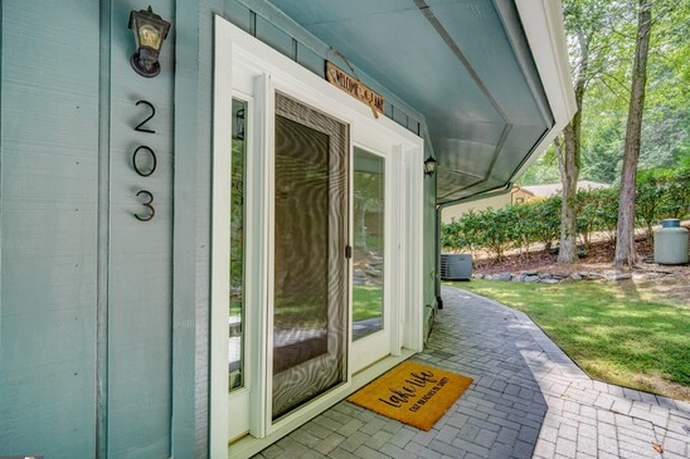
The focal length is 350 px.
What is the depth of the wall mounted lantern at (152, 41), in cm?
144.6
